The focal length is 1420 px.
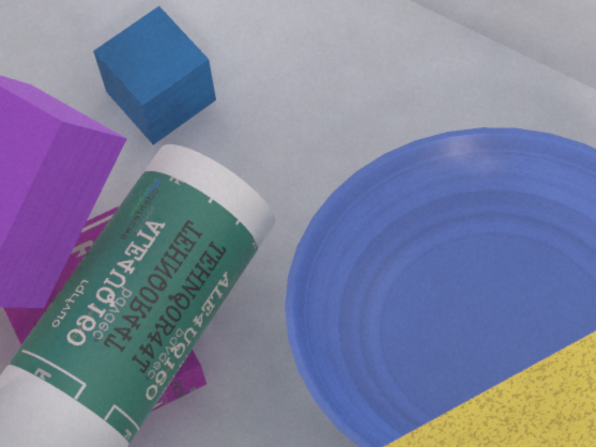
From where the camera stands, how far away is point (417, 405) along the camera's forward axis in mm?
581

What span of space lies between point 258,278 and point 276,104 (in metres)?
0.10

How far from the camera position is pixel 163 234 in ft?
1.98

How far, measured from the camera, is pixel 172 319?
1.967 ft

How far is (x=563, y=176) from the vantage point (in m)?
0.62

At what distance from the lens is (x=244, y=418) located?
663 mm

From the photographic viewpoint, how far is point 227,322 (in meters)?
0.68

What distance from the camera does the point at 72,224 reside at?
1.853ft

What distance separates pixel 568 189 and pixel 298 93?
0.17m

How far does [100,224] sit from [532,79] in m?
0.23

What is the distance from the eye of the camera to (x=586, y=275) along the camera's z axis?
1.997 feet

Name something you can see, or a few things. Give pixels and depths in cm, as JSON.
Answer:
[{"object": "bottle", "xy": [104, 352], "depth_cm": 58.6}, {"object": "bowl", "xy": [483, 275], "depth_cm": 61.3}, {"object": "cube", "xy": [155, 75], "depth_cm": 69.6}, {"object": "block", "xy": [0, 190], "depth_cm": 52.9}]

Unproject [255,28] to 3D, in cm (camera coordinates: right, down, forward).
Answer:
(-2.3, -10.3, 75.3)

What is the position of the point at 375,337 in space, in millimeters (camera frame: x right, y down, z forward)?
(33, 48, 599)

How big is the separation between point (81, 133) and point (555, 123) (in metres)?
0.28
